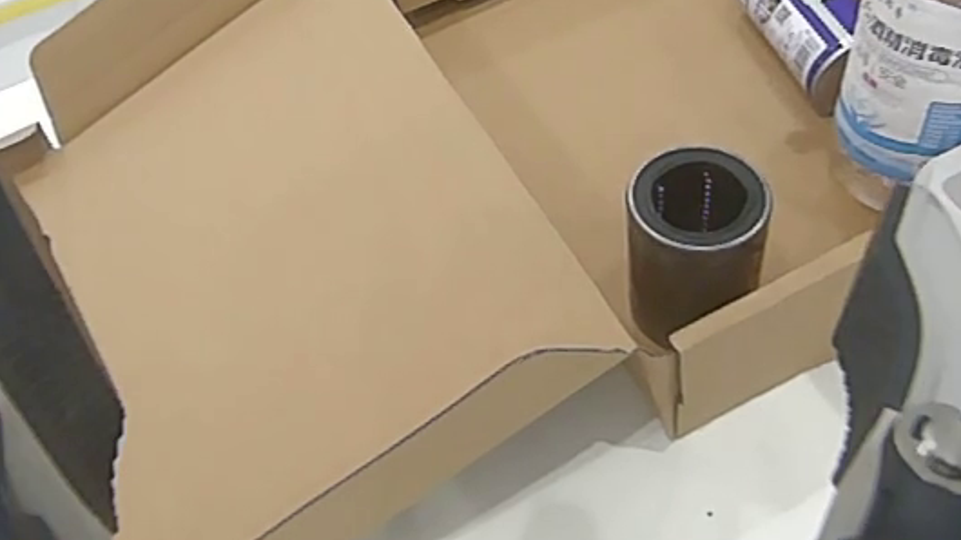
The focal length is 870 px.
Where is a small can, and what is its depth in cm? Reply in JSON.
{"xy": [796, 4], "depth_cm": 41.8}
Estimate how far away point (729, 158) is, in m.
0.321
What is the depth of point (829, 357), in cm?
33.2
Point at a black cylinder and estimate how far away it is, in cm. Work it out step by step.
Pixel: (691, 236)
Edge pixels: (626, 247), (764, 247)
Size in pixels = 764 − 626 = 138 px
Real size ≈ 4.7 cm
Distance = focal length × real size ÷ size in pixels = 870 × 4.7 ÷ 138 = 29.6 cm
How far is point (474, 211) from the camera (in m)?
0.339
